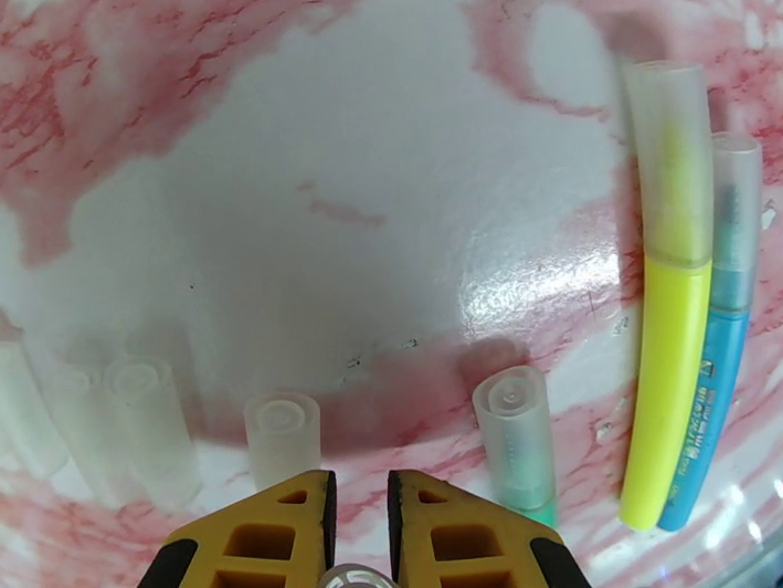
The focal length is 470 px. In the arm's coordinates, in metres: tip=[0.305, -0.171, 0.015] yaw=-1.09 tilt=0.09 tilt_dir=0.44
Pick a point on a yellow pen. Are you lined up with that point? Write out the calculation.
Yellow pen: pixel (666, 92)
Spot straight below the gripper: (373, 451)
Error right in the picture ≈ 0.048 m
Error up in the picture ≈ 0.081 m
Picture right, in the arm's axes = (cos(yaw), sin(yaw)) = (cos(-1.09), sin(-1.09)) = (0.462, -0.887)
Picture up, in the arm's axes = (-sin(yaw), cos(yaw)) = (0.887, 0.462)
Move = error right × picture right + error up × picture up = 0.048 × (0.462, -0.887) + 0.081 × (0.887, 0.462) = (0.094, -0.005) m
Goal = tip + move = (0.305, -0.171) + (0.094, -0.005) = (0.399, -0.176) m
Distance to move = √(0.094² + (-0.005)²) = 0.094 m
Lined up (within 0.02 m)? 0.094 ≥ 0.02, so no
